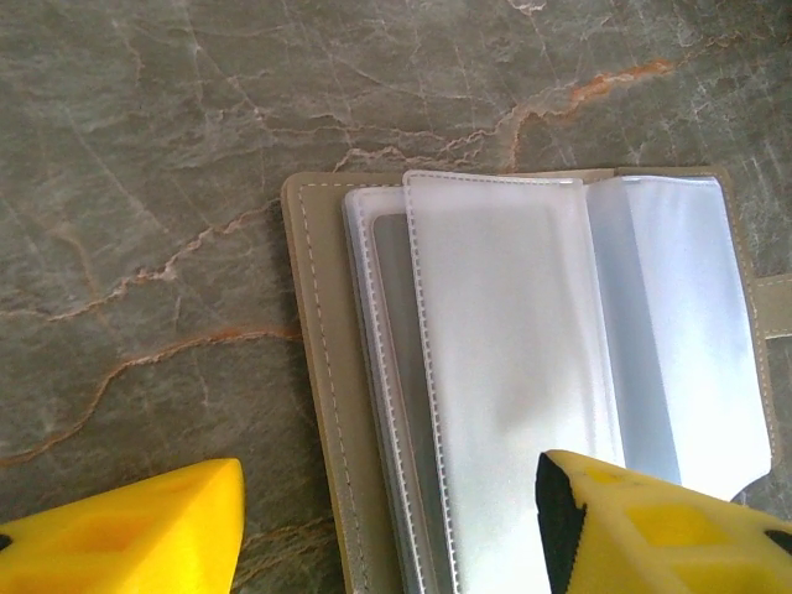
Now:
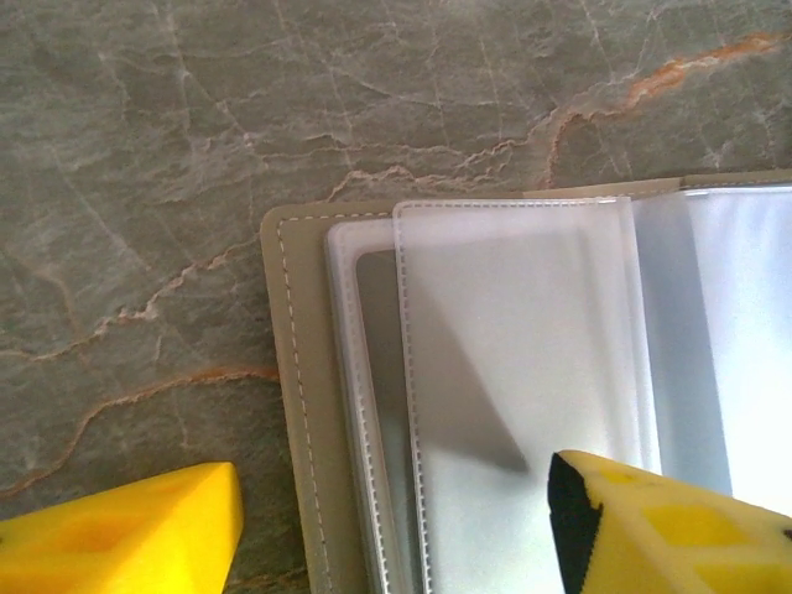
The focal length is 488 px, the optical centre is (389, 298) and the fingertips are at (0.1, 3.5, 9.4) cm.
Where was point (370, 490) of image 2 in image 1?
[392, 429]
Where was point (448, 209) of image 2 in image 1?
[446, 181]
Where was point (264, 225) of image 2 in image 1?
[285, 190]
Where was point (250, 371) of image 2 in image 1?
[267, 331]
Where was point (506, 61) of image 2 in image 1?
[475, 62]
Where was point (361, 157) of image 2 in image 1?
[360, 137]
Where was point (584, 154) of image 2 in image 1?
[540, 146]
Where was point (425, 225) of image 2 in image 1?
[429, 193]
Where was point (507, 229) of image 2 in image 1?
[494, 202]
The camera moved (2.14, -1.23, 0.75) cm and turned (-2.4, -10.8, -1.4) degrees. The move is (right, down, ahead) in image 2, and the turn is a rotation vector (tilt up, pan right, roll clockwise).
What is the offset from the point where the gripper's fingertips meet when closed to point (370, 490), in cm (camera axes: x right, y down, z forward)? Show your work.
In image 1: (392, 429)
Lens distortion: small
With the camera's turn undone = (392, 429) rotated by (2.4, 10.8, 1.4) degrees = (482, 411)
Shift in x = 482 - 370 = 112 px
Pixels from centre = 482 - 389 = 93 px
Depth = (focal length * move right - pixels from centre * move ahead) / shift = (488 * 2.14 - 93 * 0.75) / 112 = (1044.32 - 69.75) / 112 = 974.57 / 112 = 8.7 cm
Right of the camera = (x - centre x) * depth / focal length = (370 - 389) * 8.7 / 488 = -0.3 cm
Down from the camera = (y - centre y) * depth / focal length = (490 - 298) * 8.7 / 488 = 3.4 cm
From the fingertips = (right, down, depth) - fingertips = (-0.3, 3.4, 8.7) - (0.1, 3.5, 9.4) = (-0.4, -0.1, -0.7) cm
Would the fingertips close on that exact spot? yes
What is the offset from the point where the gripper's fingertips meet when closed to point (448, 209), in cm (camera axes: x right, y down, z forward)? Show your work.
In image 1: (446, 181)
Lens distortion: small
With the camera's turn undone = (446, 181) rotated by (2.4, 10.8, 1.4) degrees = (547, 156)
Shift in x = 547 - 448 = 99 px
Pixels from centre = 547 - 389 = 158 px
Depth = (focal length * move right - pixels from centre * move ahead) / shift = (488 * 2.14 - 158 * 0.75) / 99 = (1044.32 - 118.5) / 99 = 925.82 / 99 = 9.4 cm
Right of the camera = (x - centre x) * depth / focal length = (448 - 389) * 9.4 / 488 = 1.1 cm
Down from the camera = (y - centre y) * depth / focal length = (209 - 298) * 9.4 / 488 = -1.7 cm
From the fingertips = (right, down, depth) - fingertips = (1.1, -1.7, 9.4) - (0.1, 3.5, 9.4) = (1.0, -5.2, 0.0) cm
Would the fingertips close on that exact spot? no
